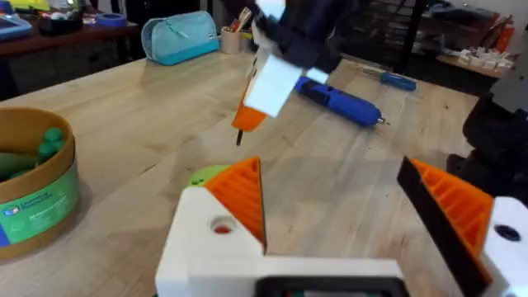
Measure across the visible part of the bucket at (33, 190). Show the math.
Real size ~ 14.6 cm
Edges: (40, 110), (40, 247)
Apparent size = 247 - 110 = 137 px
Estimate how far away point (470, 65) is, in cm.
144.2
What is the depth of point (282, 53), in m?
0.242
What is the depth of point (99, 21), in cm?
135.6
